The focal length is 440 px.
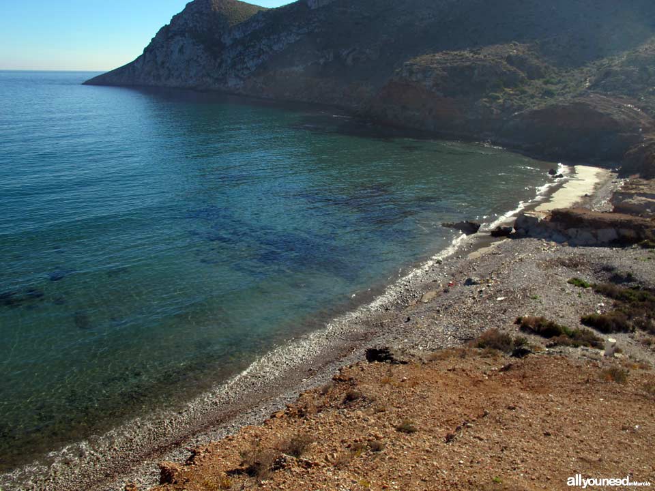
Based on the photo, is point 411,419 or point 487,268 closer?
point 411,419

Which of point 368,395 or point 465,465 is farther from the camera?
point 368,395

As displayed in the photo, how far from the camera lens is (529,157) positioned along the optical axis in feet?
230

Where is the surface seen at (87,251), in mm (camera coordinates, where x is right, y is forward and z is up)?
(-18185, 33000, -491)

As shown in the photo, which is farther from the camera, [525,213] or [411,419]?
[525,213]

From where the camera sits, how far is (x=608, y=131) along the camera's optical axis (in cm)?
6675

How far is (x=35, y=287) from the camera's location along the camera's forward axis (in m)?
28.0

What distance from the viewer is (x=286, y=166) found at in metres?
61.1

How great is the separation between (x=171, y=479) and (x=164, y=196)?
121 ft

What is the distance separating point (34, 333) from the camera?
23875 millimetres

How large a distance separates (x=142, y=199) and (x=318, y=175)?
22.1m

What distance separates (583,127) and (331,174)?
4334 cm

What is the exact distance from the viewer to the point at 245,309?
26984 mm

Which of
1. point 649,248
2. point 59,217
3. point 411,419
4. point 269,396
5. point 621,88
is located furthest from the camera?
point 621,88

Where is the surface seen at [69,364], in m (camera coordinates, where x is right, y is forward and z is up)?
(-12.90, 21.80, -5.96)

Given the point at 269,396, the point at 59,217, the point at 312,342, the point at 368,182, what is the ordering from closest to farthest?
the point at 269,396 → the point at 312,342 → the point at 59,217 → the point at 368,182

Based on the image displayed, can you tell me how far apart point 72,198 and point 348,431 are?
132 feet

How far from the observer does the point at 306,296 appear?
93.9 feet

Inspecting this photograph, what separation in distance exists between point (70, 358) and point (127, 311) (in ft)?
14.6

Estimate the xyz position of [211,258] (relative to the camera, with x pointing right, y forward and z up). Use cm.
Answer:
(-879, 3309, -96)

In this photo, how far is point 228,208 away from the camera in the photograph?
44.1 m

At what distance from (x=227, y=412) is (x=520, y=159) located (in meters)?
63.6

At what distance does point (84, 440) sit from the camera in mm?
17766
